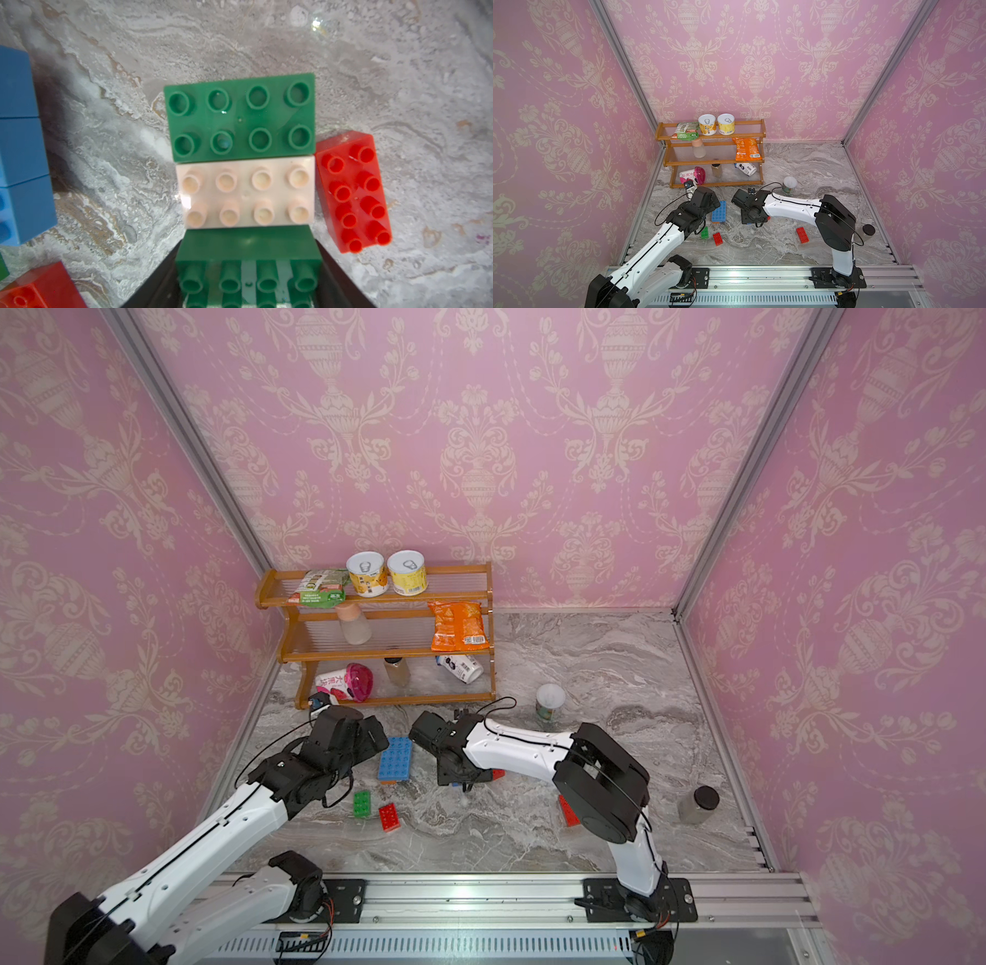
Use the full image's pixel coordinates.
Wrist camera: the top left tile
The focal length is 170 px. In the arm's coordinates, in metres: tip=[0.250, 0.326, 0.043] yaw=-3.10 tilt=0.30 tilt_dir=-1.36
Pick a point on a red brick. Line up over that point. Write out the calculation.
Red brick: at (353, 192)
Where the gripper would land: (250, 217)
Error right in the picture ≈ 0.060 m
Error up in the picture ≈ 0.028 m
Picture right, in the arm's axes = (cos(yaw), sin(yaw)) = (cos(-3.10), sin(-3.10)) = (-0.999, -0.042)
Picture up, in the arm's axes = (-sin(yaw), cos(yaw)) = (0.042, -0.999)
Move = error right × picture right + error up × picture up = 0.060 × (-0.999, -0.042) + 0.028 × (0.042, -0.999) = (-0.059, -0.030) m
Goal = tip + move = (0.250, 0.326) + (-0.059, -0.030) = (0.191, 0.296) m
Distance to move = √((-0.059)² + (-0.030)²) = 0.066 m
Lined up already (within 0.02 m)? 0.066 ≥ 0.02, so no
